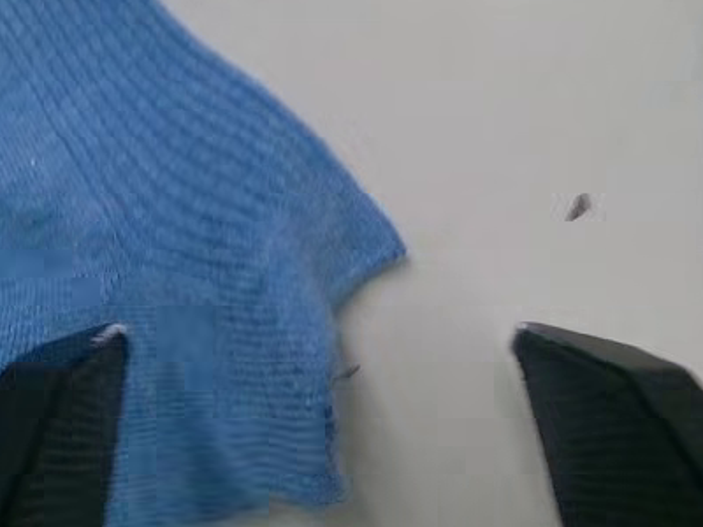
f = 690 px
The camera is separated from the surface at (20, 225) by 12cm.
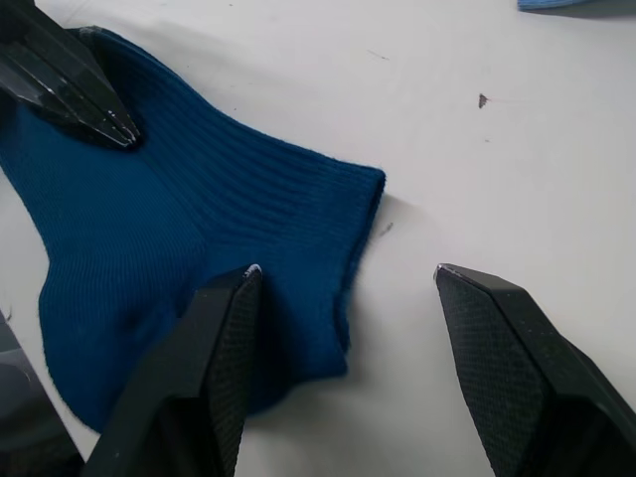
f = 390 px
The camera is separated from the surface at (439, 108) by 13cm.
